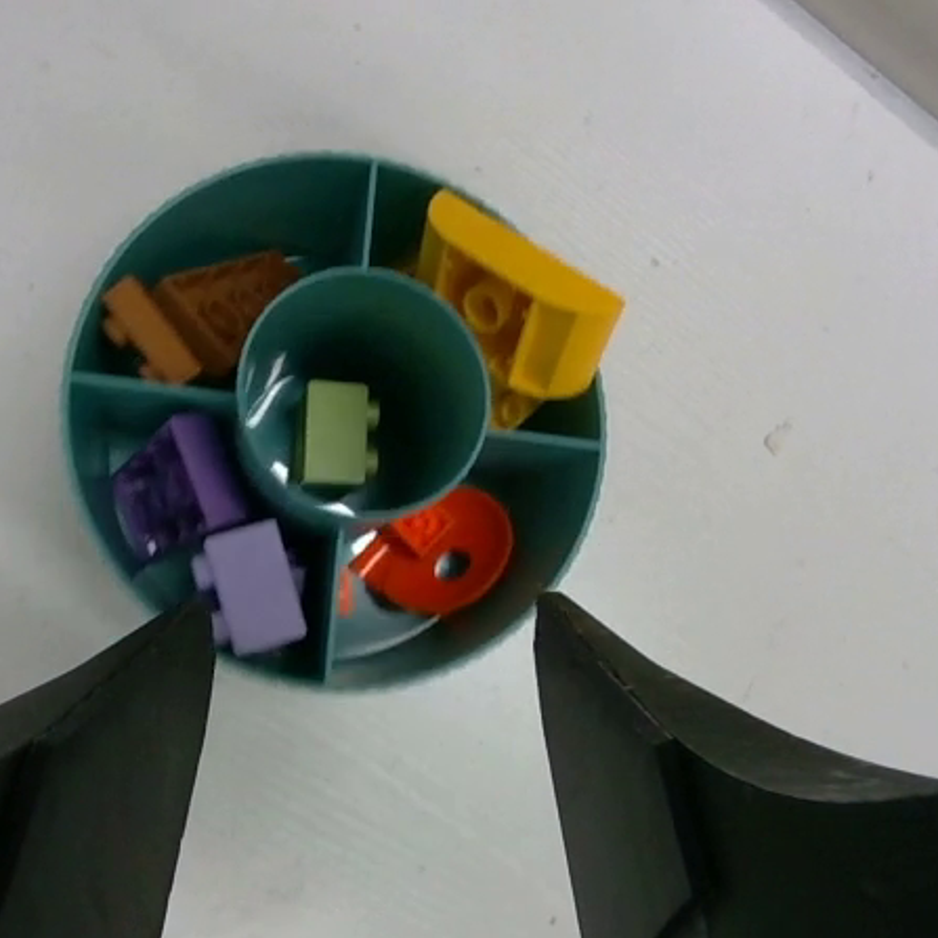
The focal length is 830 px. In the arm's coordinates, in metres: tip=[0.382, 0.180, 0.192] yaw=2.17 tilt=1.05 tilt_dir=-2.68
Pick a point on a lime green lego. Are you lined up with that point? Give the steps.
Lime green lego: at (340, 416)
Going straight down, the gripper lands at: (321, 625)
Error right in the picture ≈ 0.009 m
Error up in the picture ≈ 0.065 m
Picture right, in the arm's axes = (cos(yaw), sin(yaw)) = (cos(2.17), sin(2.17)) = (-0.564, 0.826)
Picture up, in the arm's axes = (-sin(yaw), cos(yaw)) = (-0.826, -0.564)
Move = error right × picture right + error up × picture up = 0.009 × (-0.564, 0.826) + 0.065 × (-0.826, -0.564) = (-0.059, -0.029) m
New position = tip + move = (0.382, 0.180) + (-0.059, -0.029) = (0.323, 0.151) m
Length of the move = √((-0.059)² + (-0.029)²) = 0.066 m
Lined up (within 0.02 m)? 0.066 ≥ 0.02, so no
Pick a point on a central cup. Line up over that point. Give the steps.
Central cup: at (349, 324)
Going straight down, the gripper lands at: (321, 625)
Error right in the picture ≈ 0.007 m
Error up in the picture ≈ 0.083 m
Picture right, in the arm's axes = (cos(yaw), sin(yaw)) = (cos(2.17), sin(2.17)) = (-0.564, 0.826)
Picture up, in the arm's axes = (-sin(yaw), cos(yaw)) = (-0.826, -0.564)
Move = error right × picture right + error up × picture up = 0.007 × (-0.564, 0.826) + 0.083 × (-0.826, -0.564) = (-0.073, -0.041) m
New position = tip + move = (0.382, 0.180) + (-0.073, -0.041) = (0.309, 0.139) m
Length of the move = √((-0.073)² + (-0.041)²) = 0.084 m
Lined up before the move (within 0.02 m)? 0.084 ≥ 0.02, so no
